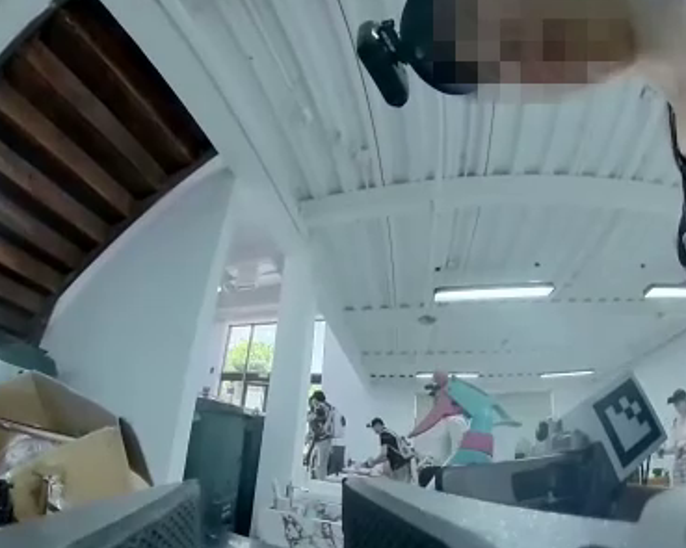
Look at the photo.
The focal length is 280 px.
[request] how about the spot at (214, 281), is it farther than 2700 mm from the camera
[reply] no
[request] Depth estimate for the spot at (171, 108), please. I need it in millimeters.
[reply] 1422 mm.
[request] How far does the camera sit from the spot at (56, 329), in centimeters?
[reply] Depth: 142 cm.
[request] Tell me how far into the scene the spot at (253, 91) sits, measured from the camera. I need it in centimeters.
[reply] Its depth is about 147 cm.
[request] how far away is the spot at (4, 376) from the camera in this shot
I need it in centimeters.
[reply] About 64 cm from the camera.
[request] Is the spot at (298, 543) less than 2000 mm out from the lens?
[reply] yes
